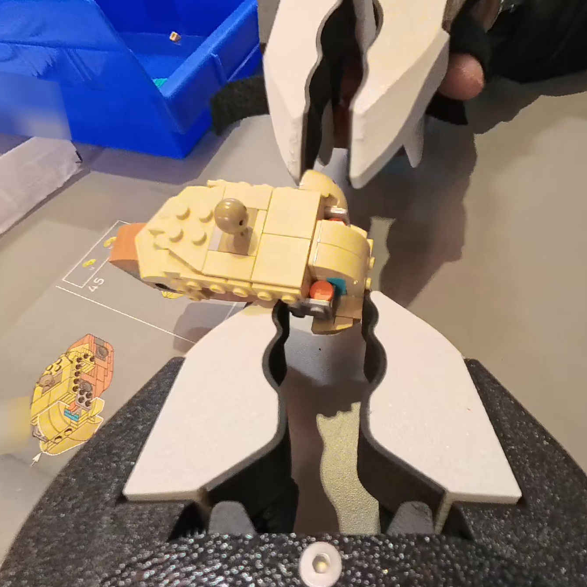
How far is the grey table at pixel [542, 314] located from the spot at pixel [298, 156]?
A) 3.8 inches
B) 5.7 inches
C) 1.7 inches
D) 2.5 inches
B

need distance the tan-and-brown brick model at pixel [251, 246] to the spot at pixel [173, 582]
A) 3.4 inches
B) 1.7 inches
A

What distance is there between the spot at pixel [494, 14] and the spot at pixel [102, 291]?
A) 10.6 inches
B) 34.0 inches
C) 19.0 inches
A

Which is closer to the camera if you compare the tan-and-brown brick model at pixel [251, 246] and the grey table at pixel [542, 314]?
A) the tan-and-brown brick model
B) the grey table
A

How much more depth does the spot at pixel [57, 18] have than the spot at pixel [494, 14]?
A) 0.8 inches
B) 3.8 inches
C) 1.3 inches
D) 2.2 inches
C

In terms of distance from the camera, does the spot at pixel [482, 263] exceed the spot at pixel [102, 291]?
A) No
B) Yes
A

whether the spot at pixel [298, 156] is farther from the viewer than the spot at pixel [462, 160]
A) No
B) Yes
A

